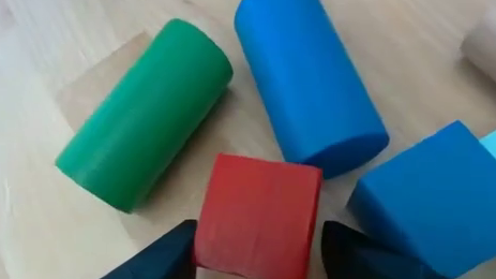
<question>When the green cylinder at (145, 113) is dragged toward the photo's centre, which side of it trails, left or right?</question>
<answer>Left</answer>
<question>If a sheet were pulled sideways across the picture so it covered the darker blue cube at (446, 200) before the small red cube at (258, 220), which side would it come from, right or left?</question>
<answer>Right</answer>
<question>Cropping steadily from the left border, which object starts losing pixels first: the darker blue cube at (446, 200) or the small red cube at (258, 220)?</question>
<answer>The small red cube</answer>
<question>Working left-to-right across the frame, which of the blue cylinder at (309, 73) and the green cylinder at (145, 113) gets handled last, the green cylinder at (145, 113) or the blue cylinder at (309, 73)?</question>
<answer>The blue cylinder</answer>
